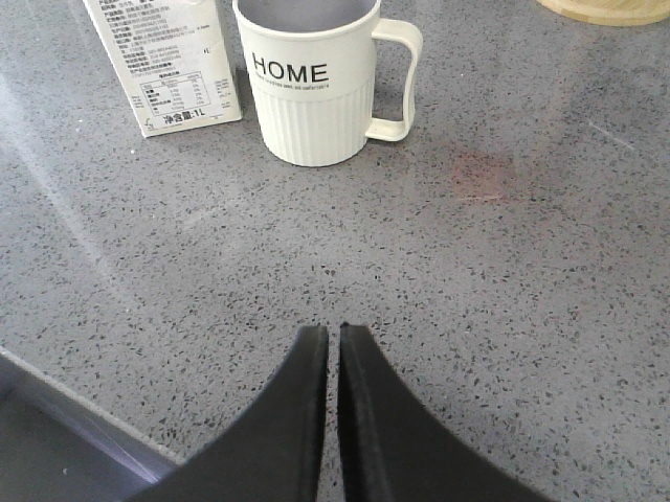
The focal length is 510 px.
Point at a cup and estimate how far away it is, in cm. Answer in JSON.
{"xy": [310, 51], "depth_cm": 27.4}
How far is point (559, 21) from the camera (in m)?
0.45
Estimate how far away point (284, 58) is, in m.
0.28
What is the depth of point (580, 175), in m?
0.33
